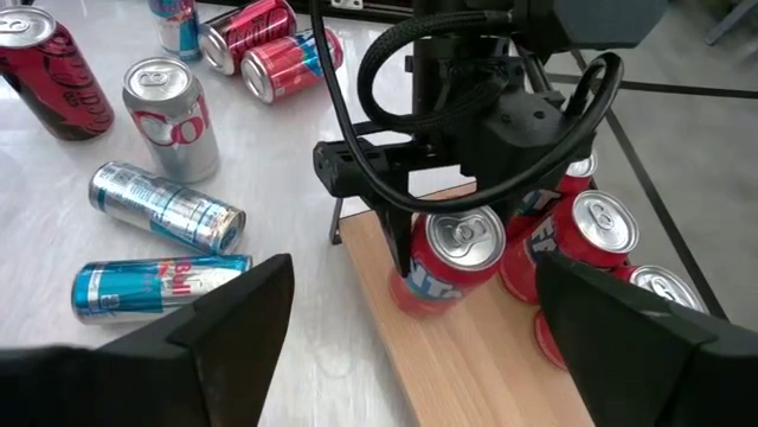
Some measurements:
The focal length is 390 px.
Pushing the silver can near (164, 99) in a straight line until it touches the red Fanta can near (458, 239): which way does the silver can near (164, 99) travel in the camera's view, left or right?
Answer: right
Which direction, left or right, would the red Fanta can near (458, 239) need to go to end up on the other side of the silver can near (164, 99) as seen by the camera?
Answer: left
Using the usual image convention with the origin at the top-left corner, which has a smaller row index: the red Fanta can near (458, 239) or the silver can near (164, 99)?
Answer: the silver can
